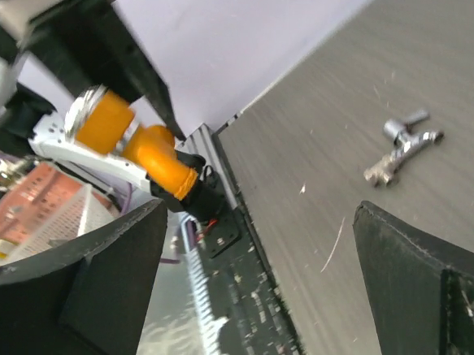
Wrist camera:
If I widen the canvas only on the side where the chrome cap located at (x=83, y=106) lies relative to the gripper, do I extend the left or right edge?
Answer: left
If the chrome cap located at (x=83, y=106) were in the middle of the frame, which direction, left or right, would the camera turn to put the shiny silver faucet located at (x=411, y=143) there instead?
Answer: right
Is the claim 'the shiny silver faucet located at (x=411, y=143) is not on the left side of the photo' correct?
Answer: yes
